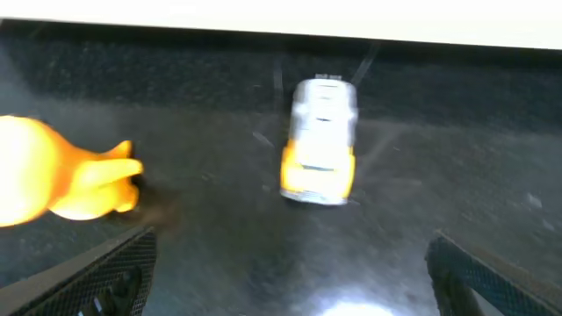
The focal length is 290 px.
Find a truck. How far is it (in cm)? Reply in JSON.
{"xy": [320, 141], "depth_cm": 23.3}
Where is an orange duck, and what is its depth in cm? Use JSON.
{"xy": [53, 179], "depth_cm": 19.4}
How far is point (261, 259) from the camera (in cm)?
26.7
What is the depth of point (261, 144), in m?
0.309
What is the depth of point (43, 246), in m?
0.277
